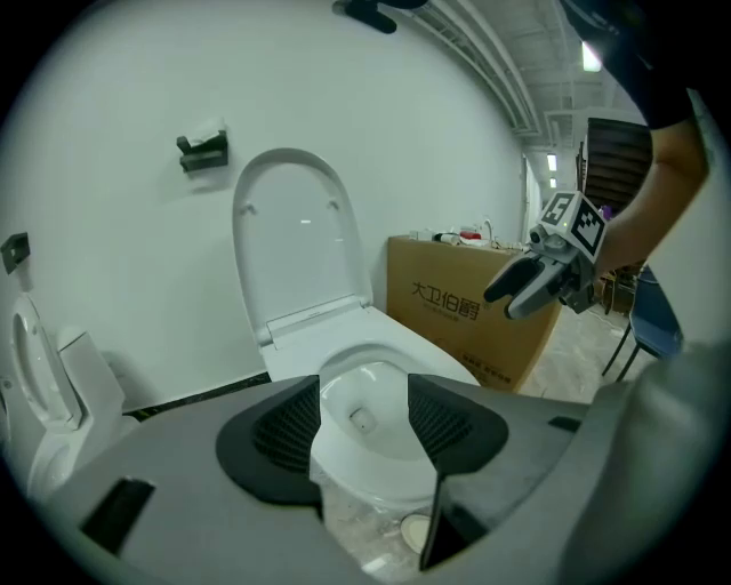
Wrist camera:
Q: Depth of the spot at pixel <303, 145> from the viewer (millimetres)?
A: Depth: 562 millimetres.
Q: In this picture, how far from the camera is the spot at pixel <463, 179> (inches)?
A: 47 inches from the camera.
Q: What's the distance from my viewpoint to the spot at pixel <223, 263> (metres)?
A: Somewhere near 0.55 metres.
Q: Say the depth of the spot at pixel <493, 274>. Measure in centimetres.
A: 52 centimetres, roughly.
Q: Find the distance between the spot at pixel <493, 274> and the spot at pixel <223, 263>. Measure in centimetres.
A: Roughly 99 centimetres.
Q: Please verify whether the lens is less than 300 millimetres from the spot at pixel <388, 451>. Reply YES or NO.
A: NO
